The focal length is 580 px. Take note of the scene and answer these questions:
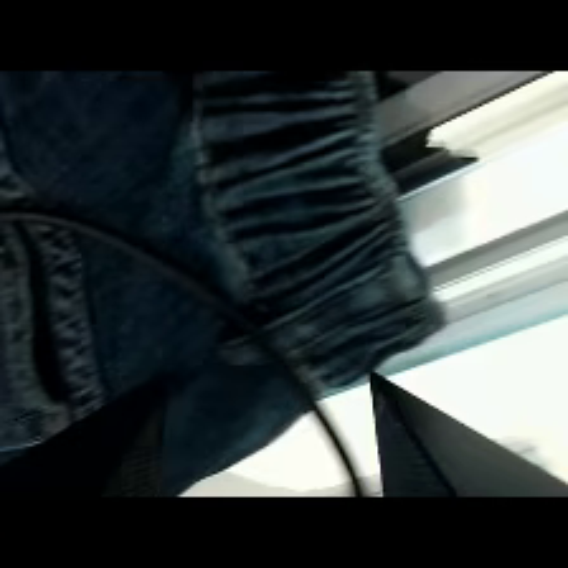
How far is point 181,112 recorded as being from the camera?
12.7cm

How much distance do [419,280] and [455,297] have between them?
0.168ft

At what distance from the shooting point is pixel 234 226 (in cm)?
13.0

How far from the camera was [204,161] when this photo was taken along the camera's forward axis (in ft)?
0.42

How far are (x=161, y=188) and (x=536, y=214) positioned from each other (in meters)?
0.10

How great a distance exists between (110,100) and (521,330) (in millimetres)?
134

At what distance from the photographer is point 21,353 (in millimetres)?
173

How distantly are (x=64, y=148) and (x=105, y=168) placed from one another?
0.01 m

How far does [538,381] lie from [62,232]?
152mm

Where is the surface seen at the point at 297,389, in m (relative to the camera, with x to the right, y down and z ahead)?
(0.013, 0.019, 0.152)

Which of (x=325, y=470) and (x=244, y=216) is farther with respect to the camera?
(x=325, y=470)

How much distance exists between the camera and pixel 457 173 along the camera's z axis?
6.00 inches

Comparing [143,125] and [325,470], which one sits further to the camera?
[325,470]

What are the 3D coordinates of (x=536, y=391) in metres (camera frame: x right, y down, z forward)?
(0.094, 0.025, 0.189)

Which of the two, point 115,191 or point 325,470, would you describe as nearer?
point 115,191

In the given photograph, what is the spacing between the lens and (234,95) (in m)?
0.12

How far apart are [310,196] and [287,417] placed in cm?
6.5

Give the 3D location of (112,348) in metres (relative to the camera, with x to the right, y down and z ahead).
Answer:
(-0.038, 0.010, 0.165)

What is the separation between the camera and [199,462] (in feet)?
0.57

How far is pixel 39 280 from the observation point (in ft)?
0.54

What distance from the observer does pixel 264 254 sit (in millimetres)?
131
